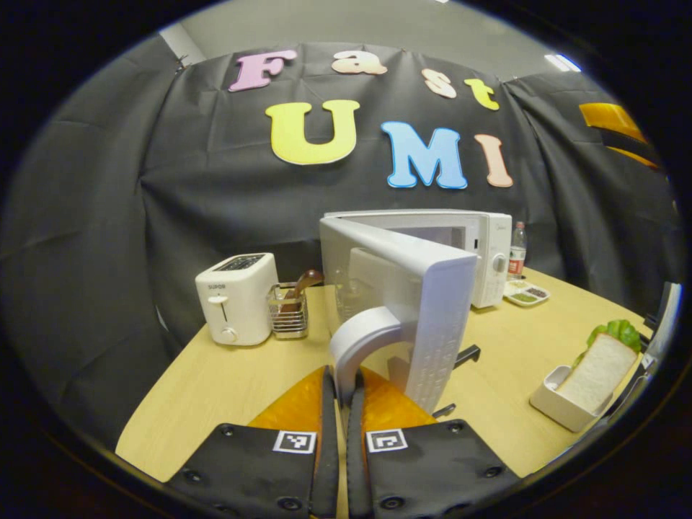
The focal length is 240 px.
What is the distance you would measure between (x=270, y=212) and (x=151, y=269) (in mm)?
533

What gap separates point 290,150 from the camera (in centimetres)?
69.9

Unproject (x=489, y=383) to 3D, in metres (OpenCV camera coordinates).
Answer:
(0.236, 0.225, 0.270)

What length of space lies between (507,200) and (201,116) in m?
1.411

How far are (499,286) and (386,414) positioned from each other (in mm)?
557

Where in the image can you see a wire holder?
[289, 316]

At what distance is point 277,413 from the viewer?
8.3cm

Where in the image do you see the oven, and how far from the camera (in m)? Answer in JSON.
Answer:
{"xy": [488, 252], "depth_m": 0.462}

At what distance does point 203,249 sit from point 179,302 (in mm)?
269

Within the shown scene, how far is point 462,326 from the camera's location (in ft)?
0.375

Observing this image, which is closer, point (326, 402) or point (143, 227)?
point (326, 402)

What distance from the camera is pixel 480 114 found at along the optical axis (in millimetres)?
829

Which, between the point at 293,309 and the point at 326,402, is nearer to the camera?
the point at 326,402

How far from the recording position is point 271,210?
0.722 metres

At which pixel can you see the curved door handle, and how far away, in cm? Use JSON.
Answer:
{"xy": [359, 345], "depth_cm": 11.4}

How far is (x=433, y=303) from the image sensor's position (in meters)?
0.103

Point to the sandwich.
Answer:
[600,363]

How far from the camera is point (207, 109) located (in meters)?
0.606

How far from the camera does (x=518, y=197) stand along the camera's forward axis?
897mm

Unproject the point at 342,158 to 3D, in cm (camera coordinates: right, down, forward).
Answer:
(-0.9, -40.5, 74.2)

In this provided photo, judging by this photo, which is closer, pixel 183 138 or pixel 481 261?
pixel 481 261

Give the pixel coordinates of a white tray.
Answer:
[556,409]

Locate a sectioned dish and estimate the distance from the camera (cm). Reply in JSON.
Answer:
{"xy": [526, 293], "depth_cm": 54.9}
